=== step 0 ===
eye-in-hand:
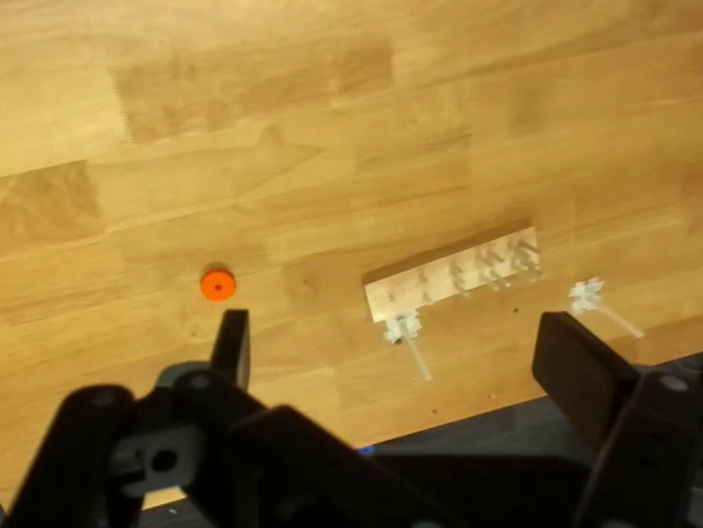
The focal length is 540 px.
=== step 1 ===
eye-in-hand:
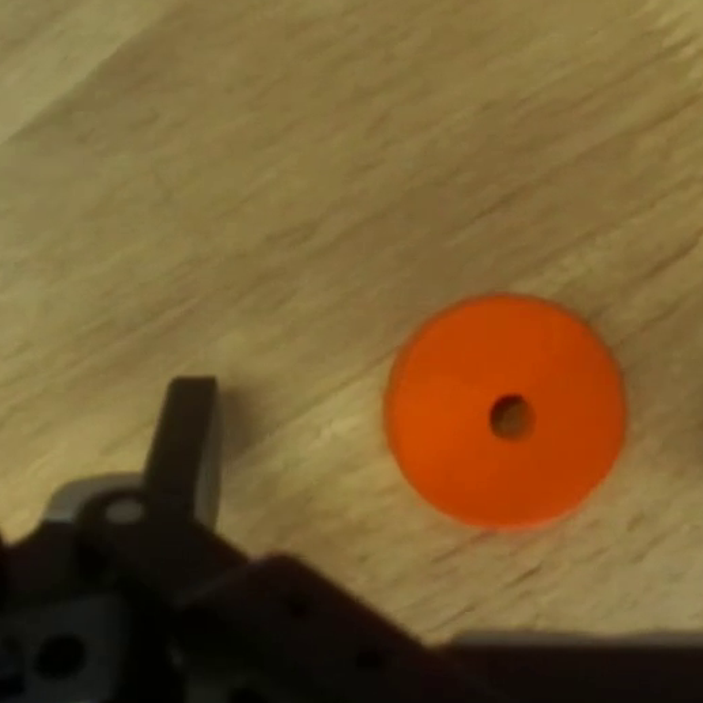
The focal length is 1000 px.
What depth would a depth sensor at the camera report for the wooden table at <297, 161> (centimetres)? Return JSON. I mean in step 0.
{"value_cm": 55.9}
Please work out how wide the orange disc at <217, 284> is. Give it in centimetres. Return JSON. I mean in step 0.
{"value_cm": 4.1}
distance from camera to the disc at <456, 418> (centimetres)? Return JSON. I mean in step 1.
{"value_cm": 15.4}
